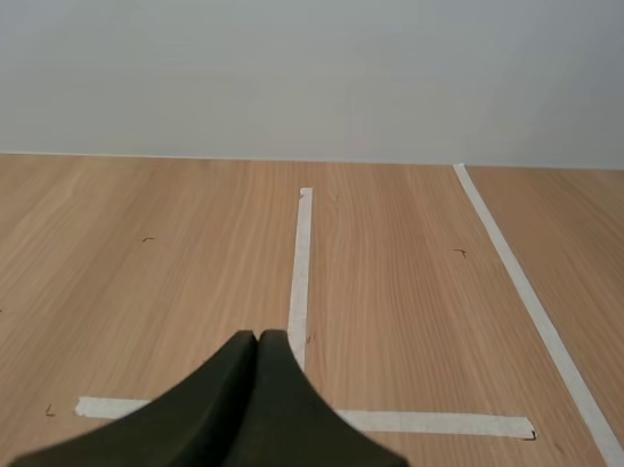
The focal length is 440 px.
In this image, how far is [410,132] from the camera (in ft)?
1.520

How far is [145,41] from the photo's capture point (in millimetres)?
410

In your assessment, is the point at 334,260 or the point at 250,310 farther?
the point at 334,260

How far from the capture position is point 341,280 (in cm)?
32.9

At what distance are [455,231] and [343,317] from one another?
0.476 ft

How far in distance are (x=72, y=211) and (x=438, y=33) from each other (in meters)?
0.371

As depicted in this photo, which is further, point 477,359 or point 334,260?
point 334,260

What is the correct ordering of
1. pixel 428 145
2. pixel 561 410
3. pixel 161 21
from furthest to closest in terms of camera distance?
1. pixel 428 145
2. pixel 161 21
3. pixel 561 410

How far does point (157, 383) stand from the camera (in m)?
0.253

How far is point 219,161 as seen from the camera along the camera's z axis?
0.482m

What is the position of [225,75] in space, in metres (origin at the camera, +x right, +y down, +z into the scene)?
(-0.085, -0.155, 0.430)

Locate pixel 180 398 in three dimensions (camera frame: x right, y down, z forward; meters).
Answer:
(-0.022, 0.028, 0.074)

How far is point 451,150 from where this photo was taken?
475 millimetres

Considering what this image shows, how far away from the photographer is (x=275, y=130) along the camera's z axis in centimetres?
46.5

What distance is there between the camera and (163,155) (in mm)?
486

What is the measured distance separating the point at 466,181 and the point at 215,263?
0.891 ft

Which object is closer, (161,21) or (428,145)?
(161,21)

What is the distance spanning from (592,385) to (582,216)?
0.201m

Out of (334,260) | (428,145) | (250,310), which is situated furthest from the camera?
(428,145)

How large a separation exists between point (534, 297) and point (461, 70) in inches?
9.00

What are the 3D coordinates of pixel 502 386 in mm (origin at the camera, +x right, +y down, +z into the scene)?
(111, 89, 257)

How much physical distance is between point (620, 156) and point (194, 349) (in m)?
0.479

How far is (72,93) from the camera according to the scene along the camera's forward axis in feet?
1.456
